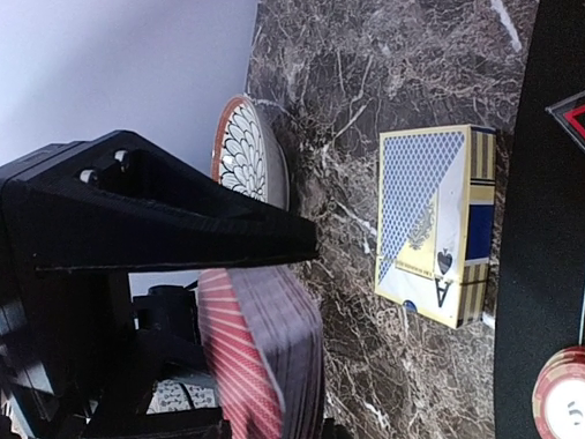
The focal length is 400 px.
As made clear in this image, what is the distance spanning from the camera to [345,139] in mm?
279

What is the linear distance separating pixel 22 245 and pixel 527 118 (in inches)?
7.08

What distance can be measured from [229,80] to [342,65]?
27.2 centimetres

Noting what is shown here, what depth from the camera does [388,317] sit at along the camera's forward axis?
241 mm

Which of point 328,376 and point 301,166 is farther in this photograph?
point 301,166

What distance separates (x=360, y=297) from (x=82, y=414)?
0.635 ft

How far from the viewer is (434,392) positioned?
199 millimetres

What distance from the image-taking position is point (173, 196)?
0.400 ft

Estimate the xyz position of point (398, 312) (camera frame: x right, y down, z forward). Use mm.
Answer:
(65, 56, 231)

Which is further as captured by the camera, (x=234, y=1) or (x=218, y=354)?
(x=234, y=1)

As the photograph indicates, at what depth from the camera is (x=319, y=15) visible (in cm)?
30.1

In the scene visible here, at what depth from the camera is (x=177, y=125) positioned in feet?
1.695

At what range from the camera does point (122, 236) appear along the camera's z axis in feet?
0.280

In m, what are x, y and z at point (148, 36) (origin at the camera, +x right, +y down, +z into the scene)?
(-0.178, -0.232, 0.439)

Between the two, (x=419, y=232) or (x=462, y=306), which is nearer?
(x=462, y=306)

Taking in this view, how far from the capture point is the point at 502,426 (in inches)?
5.92

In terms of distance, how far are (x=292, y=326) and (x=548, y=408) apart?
0.382 feet
